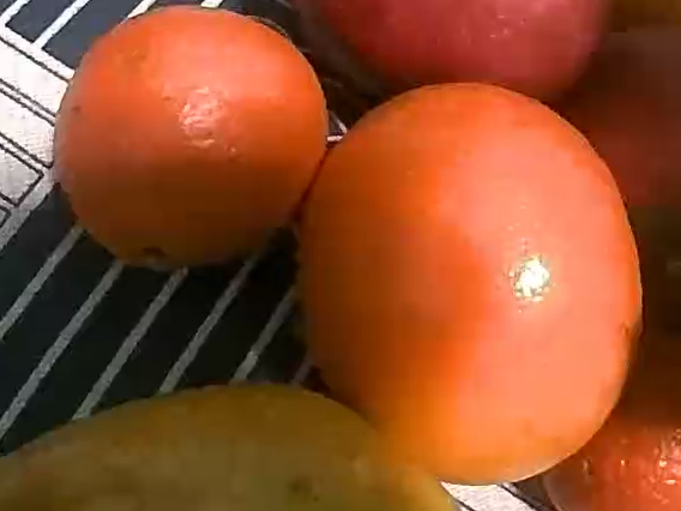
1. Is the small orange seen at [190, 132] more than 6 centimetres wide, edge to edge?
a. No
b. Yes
a. No
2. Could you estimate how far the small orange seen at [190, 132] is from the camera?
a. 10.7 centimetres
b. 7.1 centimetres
a. 10.7 centimetres
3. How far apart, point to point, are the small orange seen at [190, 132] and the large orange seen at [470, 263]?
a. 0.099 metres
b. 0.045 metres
b. 0.045 metres
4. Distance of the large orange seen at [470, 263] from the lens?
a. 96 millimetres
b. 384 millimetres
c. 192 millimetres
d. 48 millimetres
a. 96 millimetres
